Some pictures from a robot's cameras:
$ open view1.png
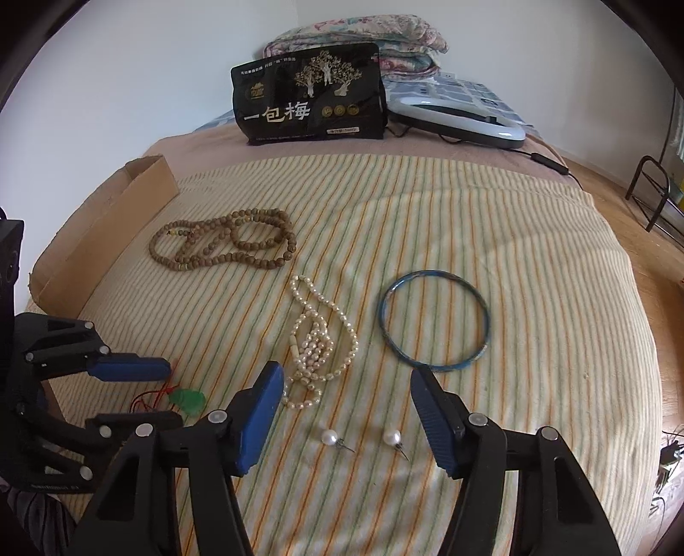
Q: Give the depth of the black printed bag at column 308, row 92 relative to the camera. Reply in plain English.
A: Depth: 29.2 centimetres.
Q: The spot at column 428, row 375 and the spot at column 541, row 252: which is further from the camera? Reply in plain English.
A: The farther one is the spot at column 541, row 252.
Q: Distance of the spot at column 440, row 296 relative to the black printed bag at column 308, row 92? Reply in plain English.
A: Close to 34.1 centimetres.
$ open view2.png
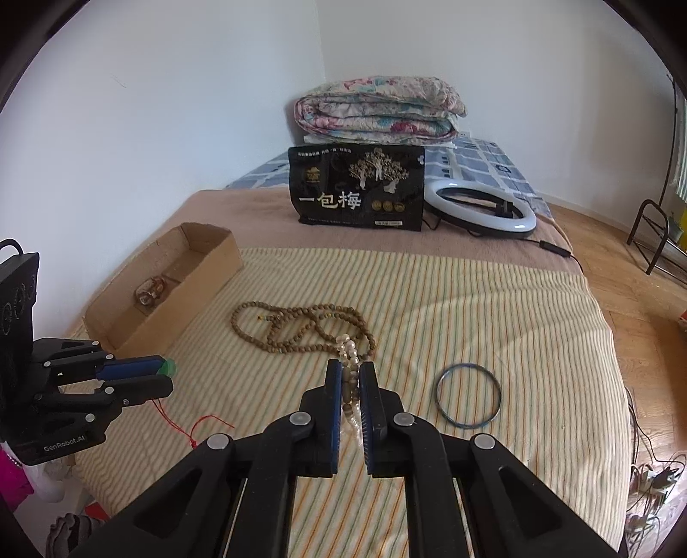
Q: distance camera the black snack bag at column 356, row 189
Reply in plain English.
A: Somewhere near 41.9 centimetres.
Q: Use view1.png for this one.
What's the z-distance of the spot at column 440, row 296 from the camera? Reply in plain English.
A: I'd estimate 16.1 centimetres.
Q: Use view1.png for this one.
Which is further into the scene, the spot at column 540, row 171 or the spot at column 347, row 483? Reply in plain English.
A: The spot at column 540, row 171 is further.
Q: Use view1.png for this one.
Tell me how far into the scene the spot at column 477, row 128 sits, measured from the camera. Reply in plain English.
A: Estimated at 27.9 centimetres.
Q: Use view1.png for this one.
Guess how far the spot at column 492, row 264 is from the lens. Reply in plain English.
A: I'd say 17.1 centimetres.
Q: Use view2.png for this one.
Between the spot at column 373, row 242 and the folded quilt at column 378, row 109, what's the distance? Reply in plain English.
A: 86.6 centimetres or so.
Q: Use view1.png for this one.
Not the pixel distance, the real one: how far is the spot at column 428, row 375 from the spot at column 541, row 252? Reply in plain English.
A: Roughly 16.5 centimetres.
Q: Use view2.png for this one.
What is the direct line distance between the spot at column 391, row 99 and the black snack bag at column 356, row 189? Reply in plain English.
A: That's roughly 77.0 centimetres.
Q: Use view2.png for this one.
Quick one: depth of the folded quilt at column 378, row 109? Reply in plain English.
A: I'd say 90.7 centimetres.
